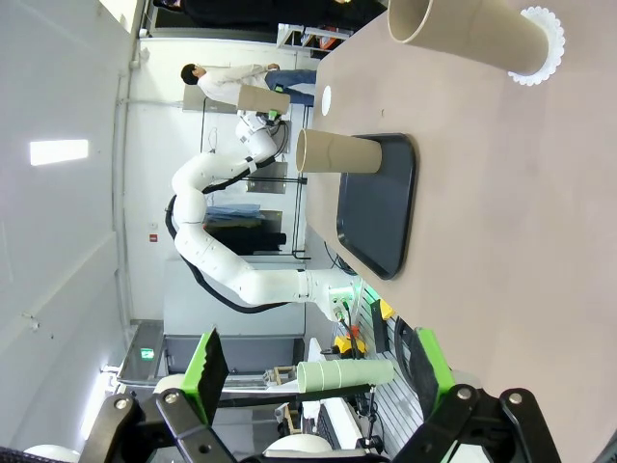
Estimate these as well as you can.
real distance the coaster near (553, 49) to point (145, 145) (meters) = 4.4
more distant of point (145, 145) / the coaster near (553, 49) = point (145, 145)
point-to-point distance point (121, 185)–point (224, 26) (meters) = 2.4
